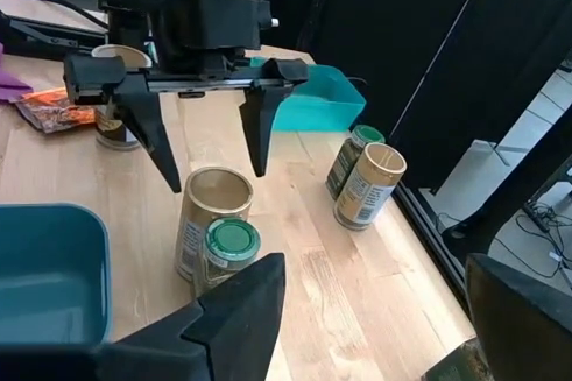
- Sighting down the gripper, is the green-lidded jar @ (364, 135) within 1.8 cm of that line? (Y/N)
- N
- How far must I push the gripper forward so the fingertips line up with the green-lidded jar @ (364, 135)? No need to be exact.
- 0.41 m
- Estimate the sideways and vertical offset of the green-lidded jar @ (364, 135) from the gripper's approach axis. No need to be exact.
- right by 0.02 m; down by 0.04 m
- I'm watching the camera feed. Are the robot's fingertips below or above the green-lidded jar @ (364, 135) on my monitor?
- below
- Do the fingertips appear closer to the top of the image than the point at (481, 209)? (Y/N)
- N
